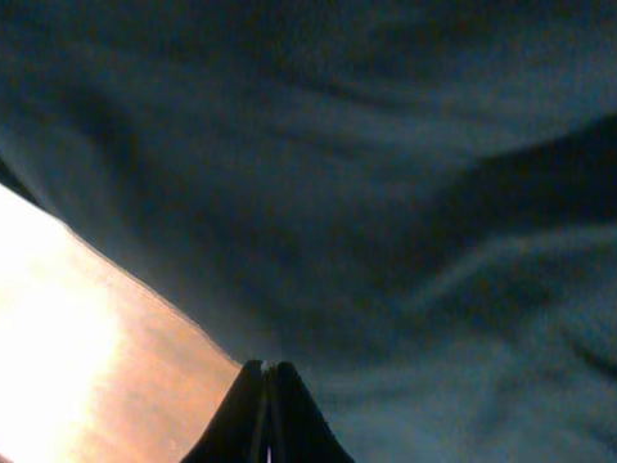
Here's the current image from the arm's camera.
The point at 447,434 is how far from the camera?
198 millimetres
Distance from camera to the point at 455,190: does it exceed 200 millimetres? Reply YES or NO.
NO
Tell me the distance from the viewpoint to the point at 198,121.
158 millimetres
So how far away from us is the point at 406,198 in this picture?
150 millimetres
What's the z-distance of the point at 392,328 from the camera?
176 millimetres
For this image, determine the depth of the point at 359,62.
129 millimetres
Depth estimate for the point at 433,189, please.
145 millimetres
